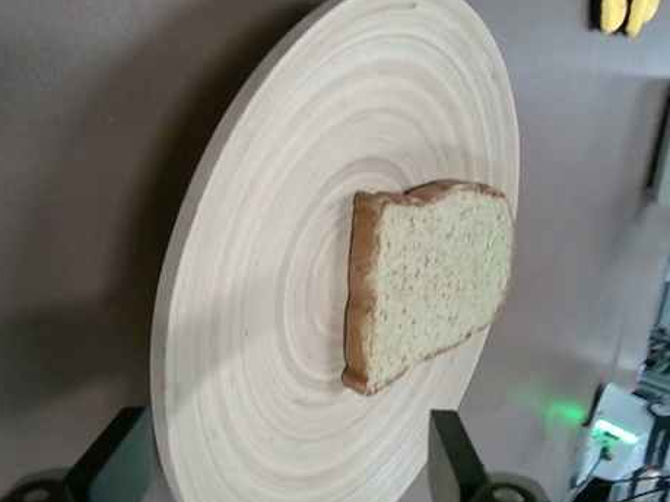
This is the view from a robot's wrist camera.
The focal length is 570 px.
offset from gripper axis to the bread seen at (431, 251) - Right: 7.4 centimeters, up: 3.8 centimeters.
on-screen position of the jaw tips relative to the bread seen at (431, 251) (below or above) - Below.
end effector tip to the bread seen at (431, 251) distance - 19.6 centimeters.
